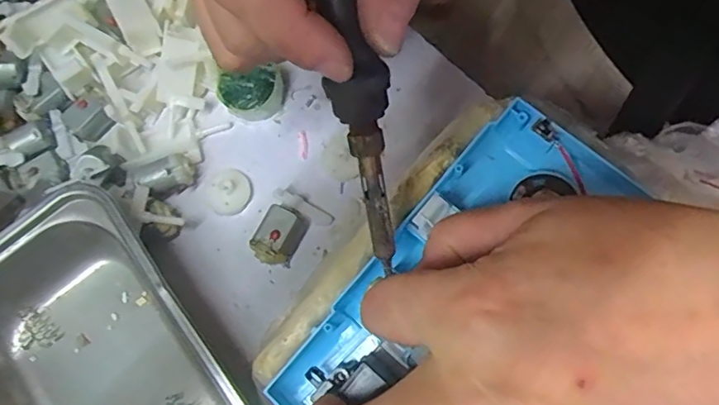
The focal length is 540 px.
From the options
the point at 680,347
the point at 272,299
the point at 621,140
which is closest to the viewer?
the point at 680,347

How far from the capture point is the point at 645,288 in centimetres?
14.4

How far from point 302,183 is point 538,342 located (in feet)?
0.537

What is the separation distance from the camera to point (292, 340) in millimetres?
226

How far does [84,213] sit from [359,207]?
12.7 cm

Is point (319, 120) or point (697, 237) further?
point (319, 120)

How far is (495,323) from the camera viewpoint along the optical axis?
0.485 ft

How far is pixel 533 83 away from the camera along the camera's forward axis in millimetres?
361

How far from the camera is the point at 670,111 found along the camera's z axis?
28.6 cm

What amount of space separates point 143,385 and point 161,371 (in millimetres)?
11

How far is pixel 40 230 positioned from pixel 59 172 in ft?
0.146

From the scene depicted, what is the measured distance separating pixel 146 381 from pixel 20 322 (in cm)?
7.1

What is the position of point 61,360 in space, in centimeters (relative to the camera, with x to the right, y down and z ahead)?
(-14.4, 7.7, 26.4)

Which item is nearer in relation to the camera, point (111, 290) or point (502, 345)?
point (502, 345)

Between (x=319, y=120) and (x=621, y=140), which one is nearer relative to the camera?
(x=621, y=140)

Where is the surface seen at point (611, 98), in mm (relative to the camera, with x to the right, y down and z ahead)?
(156, -64, 336)

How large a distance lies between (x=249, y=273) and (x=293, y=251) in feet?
0.082

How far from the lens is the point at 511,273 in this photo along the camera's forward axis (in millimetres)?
153

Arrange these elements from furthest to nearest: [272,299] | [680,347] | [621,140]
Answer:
[272,299]
[621,140]
[680,347]

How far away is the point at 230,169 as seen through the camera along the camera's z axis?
0.934 feet

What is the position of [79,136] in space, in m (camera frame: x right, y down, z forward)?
(-0.148, -0.035, 0.288)

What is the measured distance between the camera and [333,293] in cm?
22.6

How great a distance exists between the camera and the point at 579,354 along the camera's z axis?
5.60 inches
